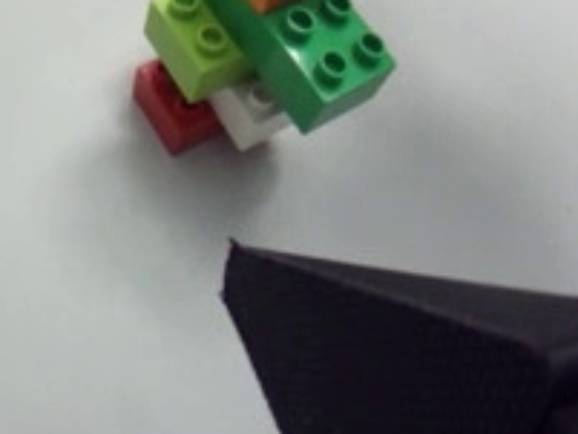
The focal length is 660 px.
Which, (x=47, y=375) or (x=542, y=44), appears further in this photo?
(x=542, y=44)

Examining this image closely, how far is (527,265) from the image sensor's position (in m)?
0.278

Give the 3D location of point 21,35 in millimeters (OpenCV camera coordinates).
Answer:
(-106, -73, 239)

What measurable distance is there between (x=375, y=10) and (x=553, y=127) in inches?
4.34

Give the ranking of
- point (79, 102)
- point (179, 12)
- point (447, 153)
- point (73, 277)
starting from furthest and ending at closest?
1. point (447, 153)
2. point (79, 102)
3. point (73, 277)
4. point (179, 12)

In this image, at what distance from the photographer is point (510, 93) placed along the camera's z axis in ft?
1.023

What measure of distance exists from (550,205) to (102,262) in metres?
0.205

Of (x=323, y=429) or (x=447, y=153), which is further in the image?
(x=447, y=153)

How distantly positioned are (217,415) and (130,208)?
0.080m

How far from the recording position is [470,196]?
280 millimetres

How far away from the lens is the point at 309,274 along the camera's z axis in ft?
0.304

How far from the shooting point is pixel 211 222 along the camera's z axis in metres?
0.238

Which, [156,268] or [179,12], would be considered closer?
[179,12]

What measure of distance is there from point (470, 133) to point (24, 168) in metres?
0.195

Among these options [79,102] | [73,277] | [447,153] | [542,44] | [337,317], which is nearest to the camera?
[337,317]

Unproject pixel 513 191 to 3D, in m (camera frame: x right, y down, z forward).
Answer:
(0.105, -0.007, 0.289)

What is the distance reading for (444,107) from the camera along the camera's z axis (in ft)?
0.961

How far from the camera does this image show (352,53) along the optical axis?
18.8 centimetres

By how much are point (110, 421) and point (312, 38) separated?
13.4 cm

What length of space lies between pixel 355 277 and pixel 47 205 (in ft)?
0.530

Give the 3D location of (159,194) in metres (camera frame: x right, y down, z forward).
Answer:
(-0.047, -0.008, 0.235)

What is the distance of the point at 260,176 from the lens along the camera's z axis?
25.1 cm

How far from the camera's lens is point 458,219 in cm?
27.4
